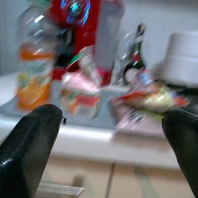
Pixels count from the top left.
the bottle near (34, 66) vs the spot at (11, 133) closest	the spot at (11, 133)
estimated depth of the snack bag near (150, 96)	10.4 in
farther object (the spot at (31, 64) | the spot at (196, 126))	the spot at (31, 64)
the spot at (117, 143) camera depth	9.5 in
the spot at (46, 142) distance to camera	3.1 in
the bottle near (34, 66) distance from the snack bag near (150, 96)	7.3 in
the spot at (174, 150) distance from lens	3.7 in
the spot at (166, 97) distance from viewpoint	10.4 in
